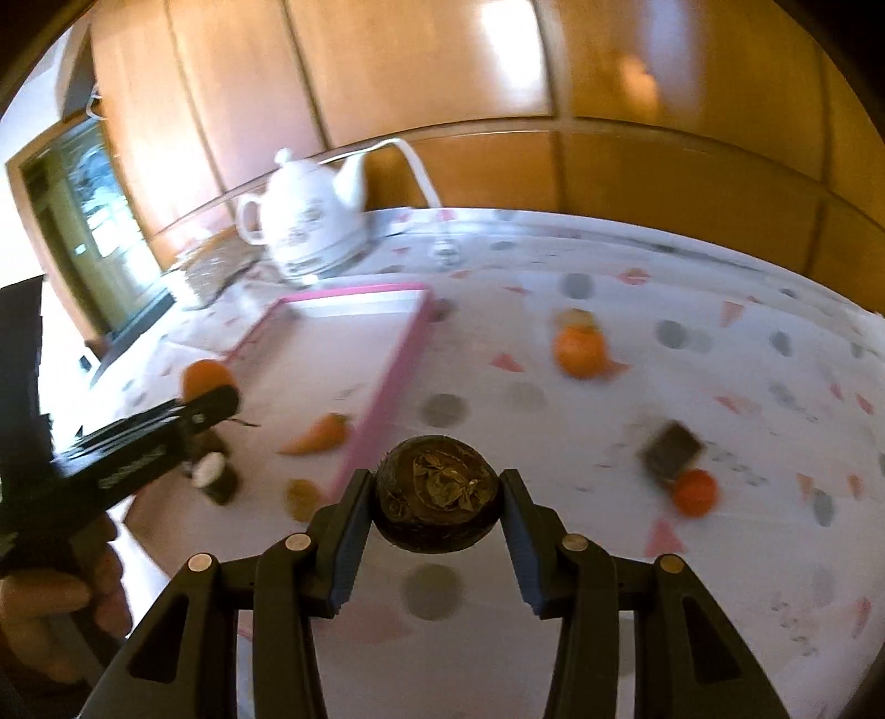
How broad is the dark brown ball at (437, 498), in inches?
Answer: 1.7 inches
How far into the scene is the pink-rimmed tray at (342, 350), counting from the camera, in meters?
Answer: 0.299 meters
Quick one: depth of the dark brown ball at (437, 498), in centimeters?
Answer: 10.3 centimeters
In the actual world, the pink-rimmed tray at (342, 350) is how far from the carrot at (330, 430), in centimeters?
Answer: 10.4 centimeters
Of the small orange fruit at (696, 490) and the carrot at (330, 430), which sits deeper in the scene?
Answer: The carrot
